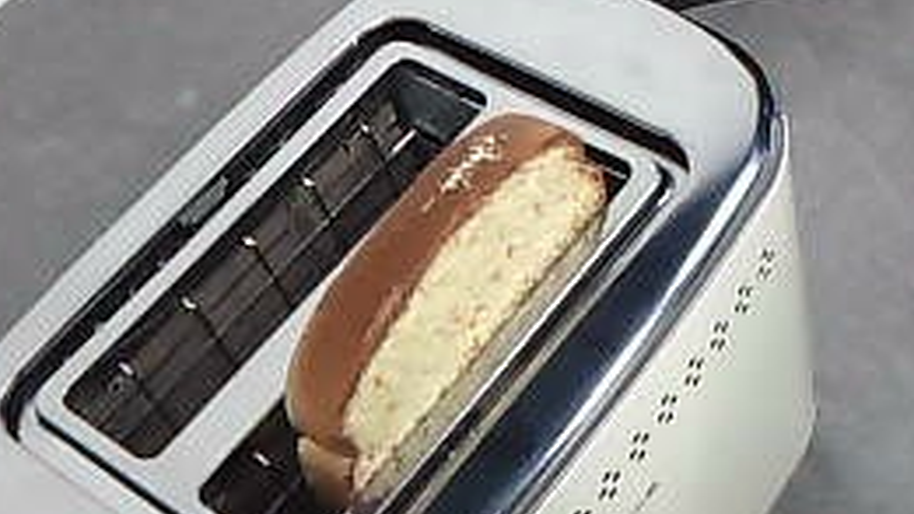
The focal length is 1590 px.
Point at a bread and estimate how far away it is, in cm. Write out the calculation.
Location: (502, 215)
Endpoints: (302, 452), (566, 135)
Size in the image = √((566 − 302)² + (452 − 135)²) = 413 px
Physical size ≈ 10.5 cm
Depth = focal length × physical size / size in the image = 1590 × 10.5 / 413 = 40.4 cm
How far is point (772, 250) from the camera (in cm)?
45.2
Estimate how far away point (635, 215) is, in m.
0.426
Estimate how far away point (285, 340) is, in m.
0.420
